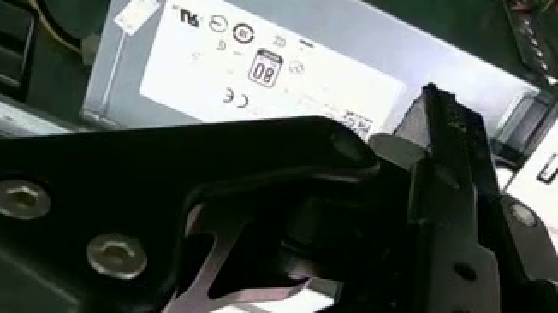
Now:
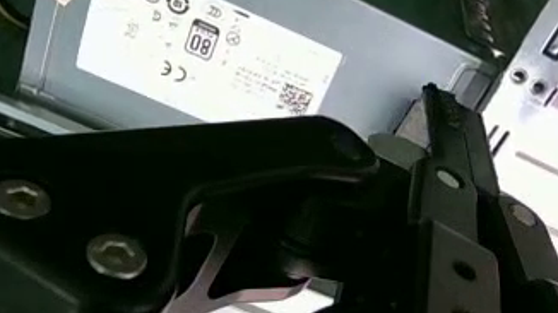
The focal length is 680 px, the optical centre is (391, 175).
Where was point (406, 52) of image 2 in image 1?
[464, 79]
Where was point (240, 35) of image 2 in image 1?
[303, 63]
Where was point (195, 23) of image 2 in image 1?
[260, 52]
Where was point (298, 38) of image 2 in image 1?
[360, 67]
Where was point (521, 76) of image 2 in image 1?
out of view
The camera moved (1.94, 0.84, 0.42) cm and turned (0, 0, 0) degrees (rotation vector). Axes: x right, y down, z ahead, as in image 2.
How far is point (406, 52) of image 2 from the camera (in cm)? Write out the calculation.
In image 1: (464, 79)
Lens distortion: small
With the camera's turn undone = (464, 79) rotated by (0, 0, 0) degrees = (464, 79)
Disparity in x = 464 − 406 = 58 px
Pixels from centre = 464 − 391 = 73 px
Depth = (focal length × move right − pixels from centre × move ahead) ÷ disparity = (680 × 1.94 − 73 × 0.42) ÷ 58 = (1319.2 − 30.66) ÷ 58 = 1288.54 ÷ 58 = 22.2 cm
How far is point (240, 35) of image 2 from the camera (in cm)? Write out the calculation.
In image 1: (303, 63)
Lens distortion: small
With the camera's turn undone = (303, 63) rotated by (0, 0, 0) degrees = (303, 63)
Disparity in x = 303 − 240 = 63 px
Pixels from centre = 303 − 391 = -88 px
Depth = (focal length × move right − pixels from centre × move ahead) ÷ disparity = (680 × 1.94 − (-88) × 0.42) ÷ 63 = (1319.2 − (-36.96)) ÷ 63 = 1356.16 ÷ 63 = 21.5 cm
